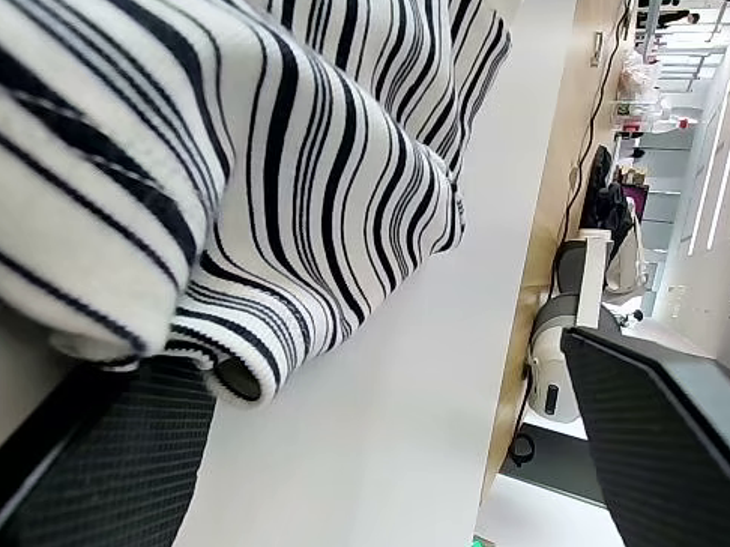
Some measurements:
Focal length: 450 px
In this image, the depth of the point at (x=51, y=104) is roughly 5.7 cm.
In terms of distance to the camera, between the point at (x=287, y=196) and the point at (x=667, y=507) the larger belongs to the point at (x=287, y=196).
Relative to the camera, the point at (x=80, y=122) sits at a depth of 5.8 cm.
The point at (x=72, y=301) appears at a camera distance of 6.1 cm.
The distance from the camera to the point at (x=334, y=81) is 8.9 cm.
